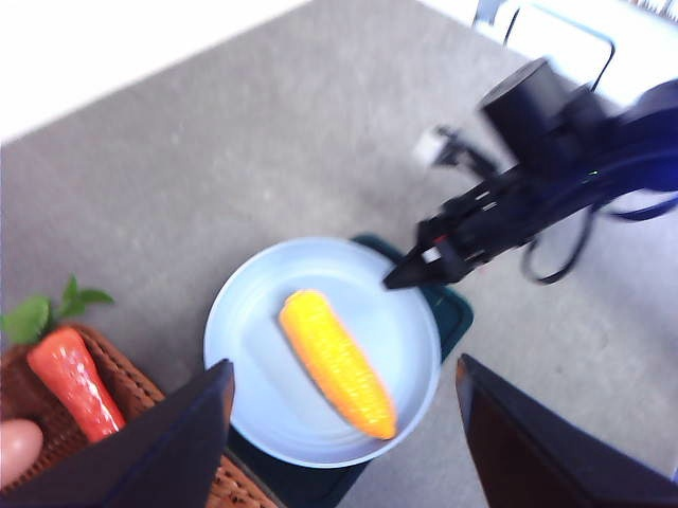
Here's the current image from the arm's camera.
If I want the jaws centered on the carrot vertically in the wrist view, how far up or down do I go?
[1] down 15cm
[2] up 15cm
1

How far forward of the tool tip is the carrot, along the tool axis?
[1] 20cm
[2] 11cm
1

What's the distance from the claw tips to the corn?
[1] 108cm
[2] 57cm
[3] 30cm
3

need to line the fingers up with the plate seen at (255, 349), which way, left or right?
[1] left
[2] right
1

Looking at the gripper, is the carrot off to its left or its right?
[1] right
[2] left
2

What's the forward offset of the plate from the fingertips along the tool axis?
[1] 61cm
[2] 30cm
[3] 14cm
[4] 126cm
2

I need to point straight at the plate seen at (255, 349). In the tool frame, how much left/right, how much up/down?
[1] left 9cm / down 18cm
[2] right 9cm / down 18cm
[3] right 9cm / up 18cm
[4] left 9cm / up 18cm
1

